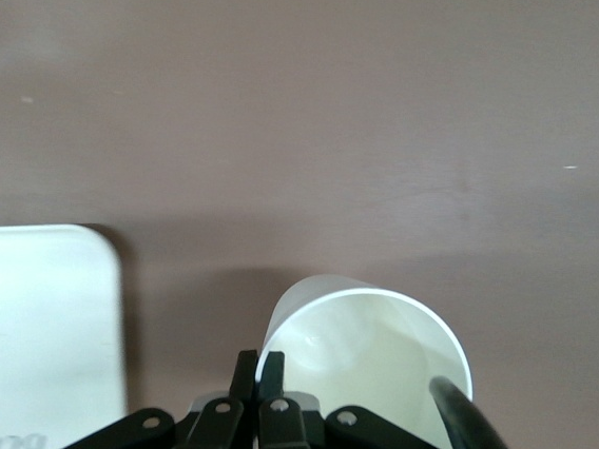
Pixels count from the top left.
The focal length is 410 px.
The distance from the camera to the surface at <246, 32> exceeds that to the surface at <351, 366> by 7.3 cm.
Of the surface at <257, 118> and the surface at <426, 416>, nearest the camera position is the surface at <426, 416>.
From where the picture was taken, the surface at <519, 416> is about 28.8 cm away.
Along the camera's viewing axis, the surface at <289, 111> is 28.1 cm out.
The z-distance from the camera to the surface at <513, 335> is 28.7 cm.
A string stretched from the surface at <519, 416> to the surface at <426, 416> would measure 17.6 cm.
